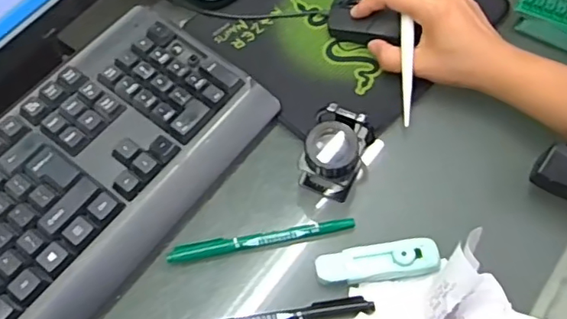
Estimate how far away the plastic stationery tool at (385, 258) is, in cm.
38.8
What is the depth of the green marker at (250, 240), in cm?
40.8
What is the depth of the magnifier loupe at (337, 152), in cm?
41.3
